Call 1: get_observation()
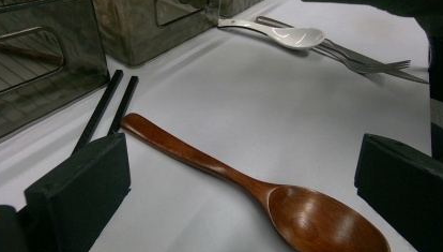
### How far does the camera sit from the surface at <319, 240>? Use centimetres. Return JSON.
{"result_cm": 12.7}

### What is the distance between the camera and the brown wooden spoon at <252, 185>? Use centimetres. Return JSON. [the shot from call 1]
{"result_cm": 14.2}

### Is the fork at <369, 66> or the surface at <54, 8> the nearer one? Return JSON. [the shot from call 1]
{"result": "surface at <54, 8>"}

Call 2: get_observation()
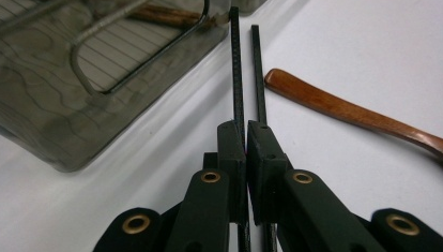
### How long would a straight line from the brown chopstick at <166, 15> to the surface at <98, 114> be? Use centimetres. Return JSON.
{"result_cm": 6.1}

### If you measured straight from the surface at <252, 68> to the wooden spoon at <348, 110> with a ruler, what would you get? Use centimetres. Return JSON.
{"result_cm": 6.9}

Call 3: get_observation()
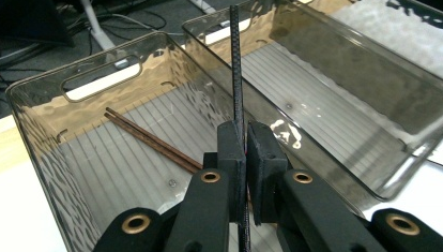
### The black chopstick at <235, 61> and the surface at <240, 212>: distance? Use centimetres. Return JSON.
{"result_cm": 8.5}

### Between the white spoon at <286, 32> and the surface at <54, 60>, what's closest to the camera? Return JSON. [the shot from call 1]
{"result": "surface at <54, 60>"}

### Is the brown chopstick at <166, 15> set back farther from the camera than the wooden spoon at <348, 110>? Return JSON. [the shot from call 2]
{"result": false}

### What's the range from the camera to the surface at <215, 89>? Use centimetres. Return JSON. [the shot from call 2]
{"result_cm": 15.6}

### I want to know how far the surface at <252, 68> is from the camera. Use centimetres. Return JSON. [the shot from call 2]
{"result_cm": 16.6}

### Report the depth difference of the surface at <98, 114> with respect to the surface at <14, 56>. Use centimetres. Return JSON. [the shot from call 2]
{"result_cm": 4.1}

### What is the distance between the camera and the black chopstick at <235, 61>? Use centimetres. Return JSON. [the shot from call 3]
{"result_cm": 13.3}

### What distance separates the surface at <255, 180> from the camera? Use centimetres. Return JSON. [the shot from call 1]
{"result_cm": 14.4}

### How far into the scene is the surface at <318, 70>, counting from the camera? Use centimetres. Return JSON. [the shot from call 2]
{"result_cm": 16.6}

